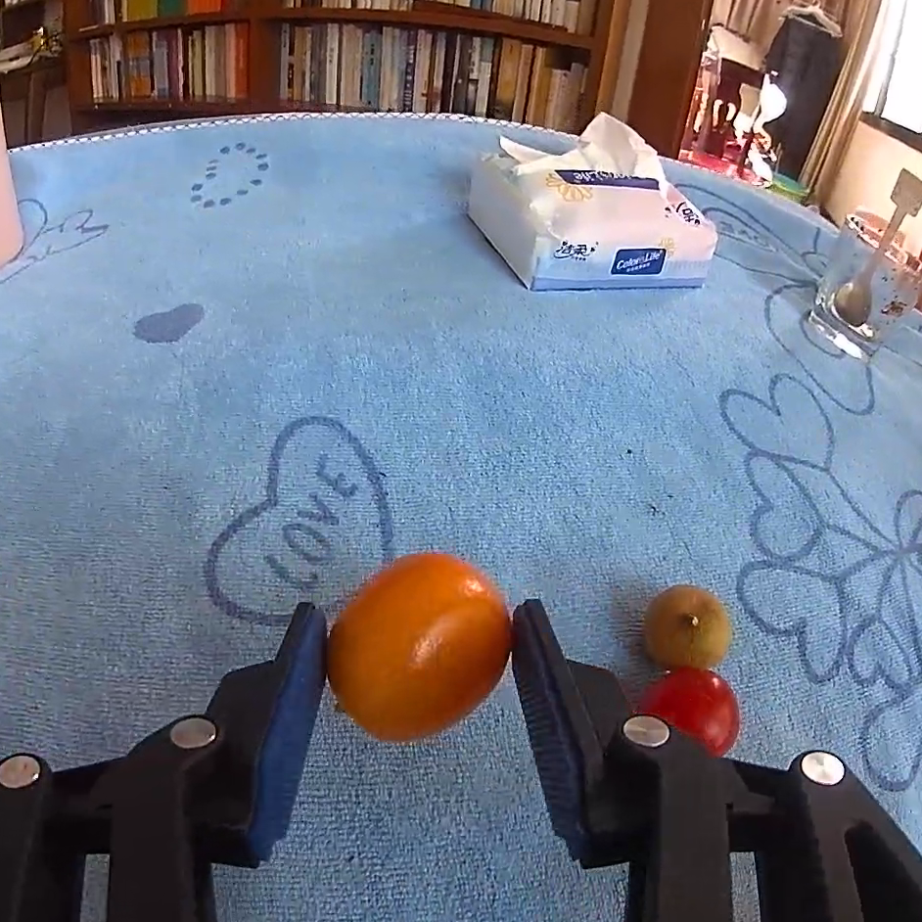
Prompt: What width must the gripper clear to close on the orange? Measure in mm.
Response: About 40 mm.

Prompt: Please compare the blue cloth and the spoon and say which is nearer to the camera.
Response: The blue cloth.

Prompt: The tissue pack is how far from the camera? Measure in mm.
Response: About 279 mm.

Prompt: So how far away from us is the orange in this picture? Measure in mm.
Response: About 110 mm.

